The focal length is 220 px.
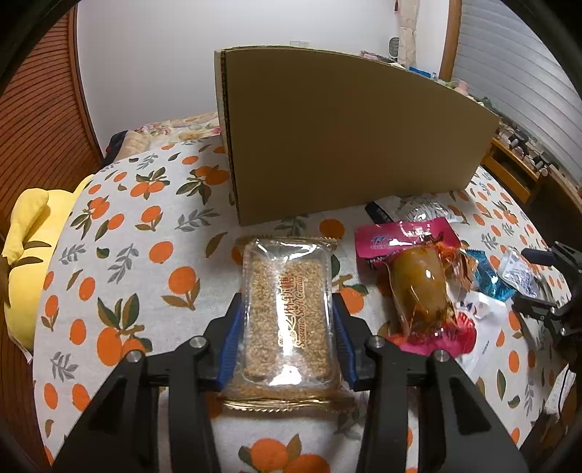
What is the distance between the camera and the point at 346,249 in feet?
0.52

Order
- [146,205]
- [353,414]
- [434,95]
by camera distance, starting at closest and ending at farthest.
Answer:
[353,414] → [434,95] → [146,205]

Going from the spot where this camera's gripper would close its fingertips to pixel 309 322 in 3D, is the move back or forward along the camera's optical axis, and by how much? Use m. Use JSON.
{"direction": "back", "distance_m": 0.026}

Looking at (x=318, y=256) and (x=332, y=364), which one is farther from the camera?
(x=318, y=256)

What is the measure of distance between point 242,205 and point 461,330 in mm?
165

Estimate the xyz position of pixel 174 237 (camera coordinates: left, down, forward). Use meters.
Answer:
(0.089, -0.004, 0.158)

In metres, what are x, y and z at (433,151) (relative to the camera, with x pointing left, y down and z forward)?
(-0.132, -0.083, 0.162)

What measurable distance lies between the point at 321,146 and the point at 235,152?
0.05 metres

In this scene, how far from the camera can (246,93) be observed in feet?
0.30

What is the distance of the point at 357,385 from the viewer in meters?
0.06

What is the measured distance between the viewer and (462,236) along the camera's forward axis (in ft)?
0.59

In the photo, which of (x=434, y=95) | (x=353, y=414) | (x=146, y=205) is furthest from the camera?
(x=146, y=205)

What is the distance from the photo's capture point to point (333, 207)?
0.18m

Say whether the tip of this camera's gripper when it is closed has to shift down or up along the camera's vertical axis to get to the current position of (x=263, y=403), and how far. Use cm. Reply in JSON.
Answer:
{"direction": "down", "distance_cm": 3.9}

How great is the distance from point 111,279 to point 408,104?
0.820ft

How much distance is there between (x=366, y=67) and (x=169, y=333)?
19.1 centimetres

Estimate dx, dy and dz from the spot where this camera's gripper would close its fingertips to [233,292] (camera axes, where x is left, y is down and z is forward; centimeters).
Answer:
(3.4, -0.3, 0.2)

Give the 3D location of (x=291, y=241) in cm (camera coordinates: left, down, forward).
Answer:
(-0.1, 0.0, 13.4)

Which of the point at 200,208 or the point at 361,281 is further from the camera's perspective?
the point at 200,208

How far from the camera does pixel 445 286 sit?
0.10m

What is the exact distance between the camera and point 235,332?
0.09 m

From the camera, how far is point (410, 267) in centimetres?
11.4

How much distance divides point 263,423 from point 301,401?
0.03m

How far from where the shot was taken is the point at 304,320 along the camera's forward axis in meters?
0.10

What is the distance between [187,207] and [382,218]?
169 millimetres

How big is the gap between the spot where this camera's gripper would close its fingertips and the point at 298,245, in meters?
0.03
